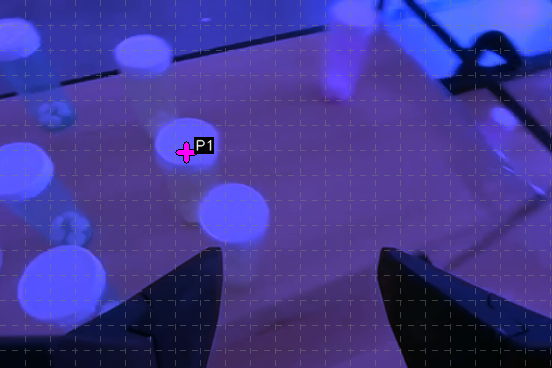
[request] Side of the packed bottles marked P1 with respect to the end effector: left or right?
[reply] left
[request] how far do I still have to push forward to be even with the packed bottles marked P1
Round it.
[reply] 6 cm
